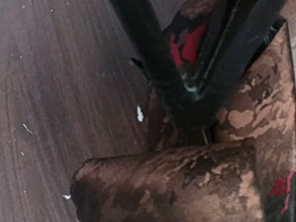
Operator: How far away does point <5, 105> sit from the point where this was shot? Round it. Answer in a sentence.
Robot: It's about 21 cm away.
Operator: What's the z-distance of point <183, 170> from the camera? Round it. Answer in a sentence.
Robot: I'd estimate 8 cm.
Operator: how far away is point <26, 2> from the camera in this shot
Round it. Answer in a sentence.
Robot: The depth is 24 cm.
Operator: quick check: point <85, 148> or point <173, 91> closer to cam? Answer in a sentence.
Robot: It looks like point <173, 91> is nearer.
